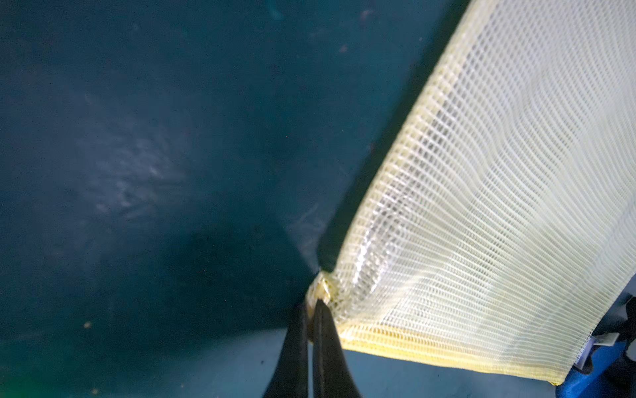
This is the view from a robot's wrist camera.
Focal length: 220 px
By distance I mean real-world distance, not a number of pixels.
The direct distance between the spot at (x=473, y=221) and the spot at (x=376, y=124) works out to 74 millimetres.
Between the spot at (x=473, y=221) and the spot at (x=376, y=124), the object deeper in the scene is the spot at (x=473, y=221).
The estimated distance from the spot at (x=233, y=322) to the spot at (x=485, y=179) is 123 millimetres.
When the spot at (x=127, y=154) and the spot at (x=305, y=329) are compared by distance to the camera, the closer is the spot at (x=127, y=154).
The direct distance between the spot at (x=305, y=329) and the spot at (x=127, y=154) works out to 74 millimetres.
